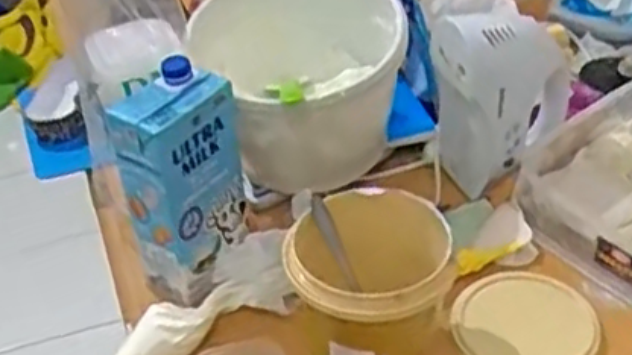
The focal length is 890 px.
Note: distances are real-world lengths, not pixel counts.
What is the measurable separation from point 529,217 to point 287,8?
0.322m

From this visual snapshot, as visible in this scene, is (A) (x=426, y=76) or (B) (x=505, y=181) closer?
(B) (x=505, y=181)

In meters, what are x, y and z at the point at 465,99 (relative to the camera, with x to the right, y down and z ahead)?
(0.144, -0.075, 0.853)

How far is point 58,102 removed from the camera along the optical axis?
1.106 metres

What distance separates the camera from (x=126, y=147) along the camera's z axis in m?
0.749

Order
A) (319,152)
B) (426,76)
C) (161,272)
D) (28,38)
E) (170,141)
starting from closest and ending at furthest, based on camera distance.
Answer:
(170,141)
(161,272)
(319,152)
(426,76)
(28,38)

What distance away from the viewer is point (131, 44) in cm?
80.0

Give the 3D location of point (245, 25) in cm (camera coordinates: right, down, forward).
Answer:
(-7.3, -15.7, 91.8)

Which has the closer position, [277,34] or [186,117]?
[186,117]

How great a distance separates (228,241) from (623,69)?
529 mm

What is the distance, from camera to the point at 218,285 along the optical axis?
801 mm

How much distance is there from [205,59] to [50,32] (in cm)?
200.4

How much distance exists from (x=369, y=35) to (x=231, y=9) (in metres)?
0.145

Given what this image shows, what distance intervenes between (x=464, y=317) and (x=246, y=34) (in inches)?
14.45

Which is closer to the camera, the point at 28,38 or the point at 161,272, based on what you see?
the point at 161,272

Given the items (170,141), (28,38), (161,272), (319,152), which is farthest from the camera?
(28,38)

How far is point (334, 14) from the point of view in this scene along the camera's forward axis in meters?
0.909

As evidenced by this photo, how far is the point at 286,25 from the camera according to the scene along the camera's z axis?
0.912 m

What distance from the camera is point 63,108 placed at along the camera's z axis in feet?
3.549

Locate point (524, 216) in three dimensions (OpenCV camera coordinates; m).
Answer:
(0.204, 0.038, 0.861)

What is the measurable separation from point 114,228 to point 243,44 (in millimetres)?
237

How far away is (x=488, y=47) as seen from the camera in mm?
816

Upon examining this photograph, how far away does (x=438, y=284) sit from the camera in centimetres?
65.7
